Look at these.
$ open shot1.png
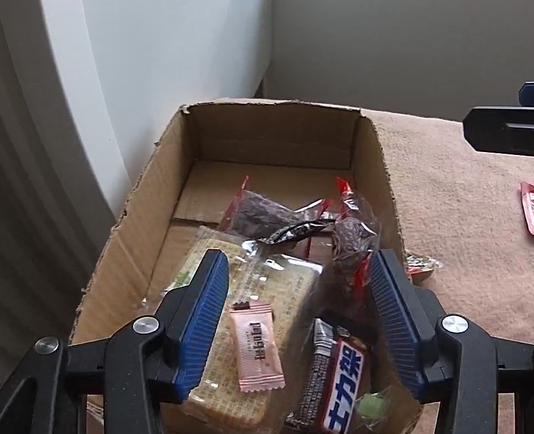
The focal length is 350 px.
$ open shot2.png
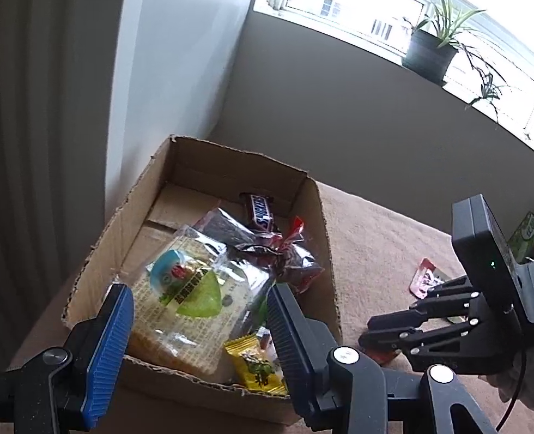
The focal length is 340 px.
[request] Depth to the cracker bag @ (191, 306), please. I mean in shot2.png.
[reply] about 20.1 cm
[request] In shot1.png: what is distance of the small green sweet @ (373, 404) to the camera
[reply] about 15.4 cm
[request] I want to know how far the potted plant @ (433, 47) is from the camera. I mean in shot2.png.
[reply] about 71.2 cm
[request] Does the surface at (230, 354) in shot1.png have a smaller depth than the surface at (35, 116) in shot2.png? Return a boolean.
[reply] true
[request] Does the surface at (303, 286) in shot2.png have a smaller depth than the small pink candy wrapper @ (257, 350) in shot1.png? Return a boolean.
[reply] false
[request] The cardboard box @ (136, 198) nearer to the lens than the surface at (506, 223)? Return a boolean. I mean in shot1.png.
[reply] true
